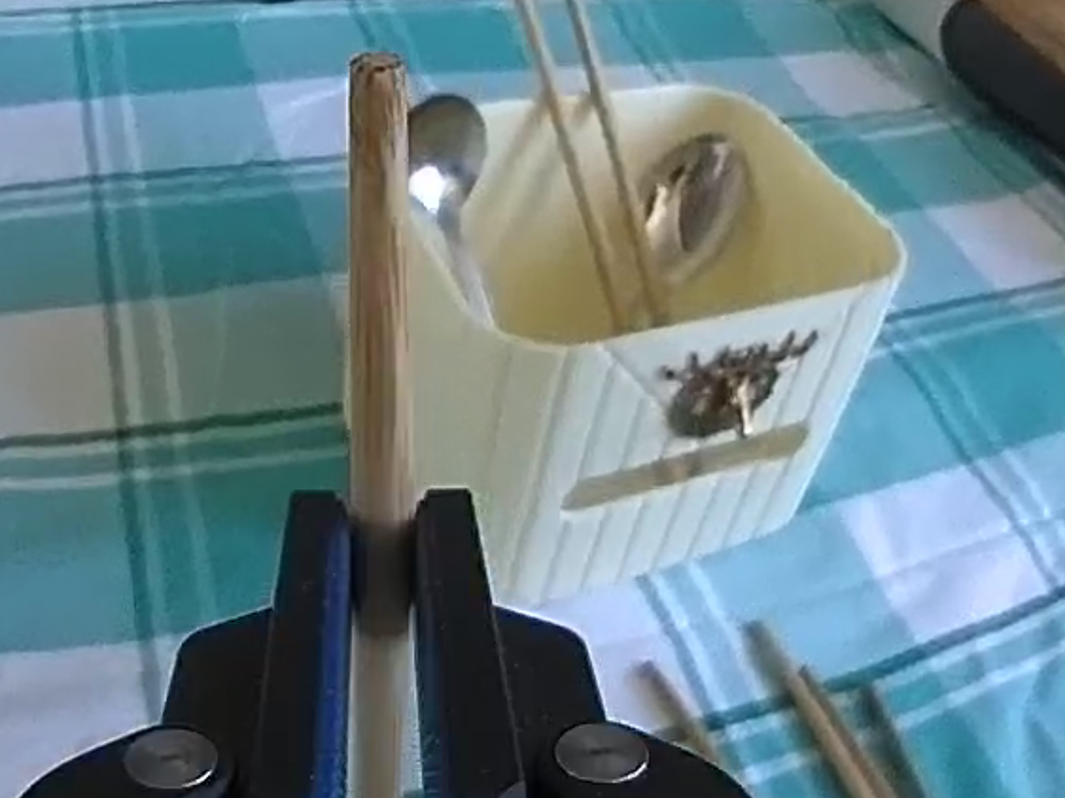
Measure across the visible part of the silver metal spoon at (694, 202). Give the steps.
Actual size: about 5.3 cm
Edge pixels: (648, 250), (744, 153)
Size in pixels = sqrt((744 - 648)^2 + (250 - 153)^2) = 136 px
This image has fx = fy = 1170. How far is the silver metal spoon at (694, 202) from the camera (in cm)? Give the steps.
Depth = focal length * actual size / size in pixels = 1170 * 5.3 / 136 = 45.6 cm
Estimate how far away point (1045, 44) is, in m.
0.646
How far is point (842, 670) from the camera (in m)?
0.364
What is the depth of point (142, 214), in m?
0.547
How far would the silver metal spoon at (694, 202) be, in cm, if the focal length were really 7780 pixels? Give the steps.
Depth = focal length * actual size / size in pixels = 7780 * 5.3 / 136 = 303.2 cm
